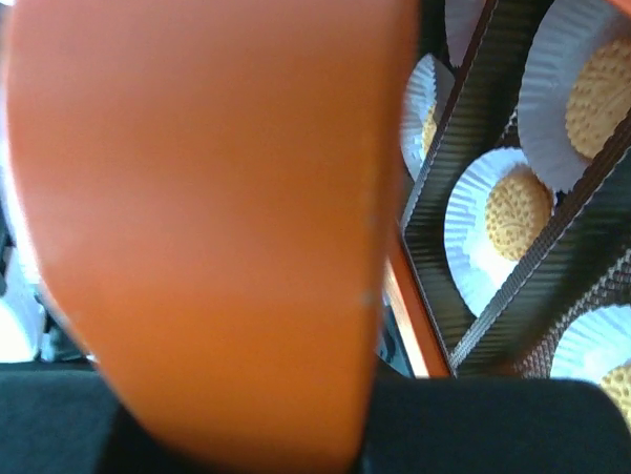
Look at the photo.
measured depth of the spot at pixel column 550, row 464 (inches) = 1.2
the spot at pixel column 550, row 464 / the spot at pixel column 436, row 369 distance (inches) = 10.1
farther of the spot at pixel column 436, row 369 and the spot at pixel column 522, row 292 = spot at pixel column 436, row 369
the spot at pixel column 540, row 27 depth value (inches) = 8.4
